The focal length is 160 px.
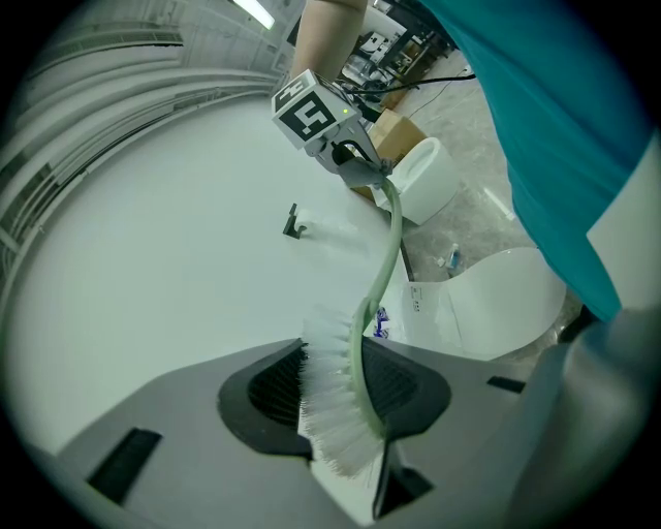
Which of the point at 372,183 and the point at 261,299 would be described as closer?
the point at 372,183

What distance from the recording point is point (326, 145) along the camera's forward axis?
0.712ft

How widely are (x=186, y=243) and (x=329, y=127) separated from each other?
73.6 cm

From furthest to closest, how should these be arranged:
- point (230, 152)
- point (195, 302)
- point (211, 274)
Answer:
point (230, 152) → point (211, 274) → point (195, 302)

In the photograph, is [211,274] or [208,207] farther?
[208,207]

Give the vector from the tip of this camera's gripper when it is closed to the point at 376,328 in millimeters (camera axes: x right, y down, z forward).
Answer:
(170, 207, 476)

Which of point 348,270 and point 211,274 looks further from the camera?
point 348,270

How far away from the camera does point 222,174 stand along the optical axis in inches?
31.70

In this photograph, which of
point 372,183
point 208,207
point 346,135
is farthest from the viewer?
point 208,207

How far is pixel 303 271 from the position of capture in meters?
0.768

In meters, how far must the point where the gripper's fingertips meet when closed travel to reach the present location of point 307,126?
0.240

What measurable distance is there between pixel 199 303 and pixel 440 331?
3.215ft

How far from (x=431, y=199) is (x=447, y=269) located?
573 mm

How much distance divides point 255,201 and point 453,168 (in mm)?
1446

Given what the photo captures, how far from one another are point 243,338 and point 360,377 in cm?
57.4

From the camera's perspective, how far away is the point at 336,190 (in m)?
1.314

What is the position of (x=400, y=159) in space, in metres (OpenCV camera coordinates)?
(0.616, -0.932, 1.198)

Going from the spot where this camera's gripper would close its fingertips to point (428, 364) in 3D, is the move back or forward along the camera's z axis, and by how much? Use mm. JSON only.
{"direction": "back", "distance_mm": 52}

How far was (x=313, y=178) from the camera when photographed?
1.250m

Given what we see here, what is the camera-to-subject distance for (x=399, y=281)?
1166 millimetres

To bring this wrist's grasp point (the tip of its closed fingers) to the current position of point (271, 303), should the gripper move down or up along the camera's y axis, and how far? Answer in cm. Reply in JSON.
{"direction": "down", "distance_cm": 11.4}

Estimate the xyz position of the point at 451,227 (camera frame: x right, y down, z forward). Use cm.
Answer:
(95.7, -28.0, 105.8)

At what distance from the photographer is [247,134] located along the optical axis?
115.7cm

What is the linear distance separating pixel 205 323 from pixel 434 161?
1.546 m

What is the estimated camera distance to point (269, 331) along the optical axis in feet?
1.826

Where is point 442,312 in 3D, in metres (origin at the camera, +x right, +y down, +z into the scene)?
(0.498, 0.224, 0.603)

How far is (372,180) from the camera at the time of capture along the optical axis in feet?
0.845
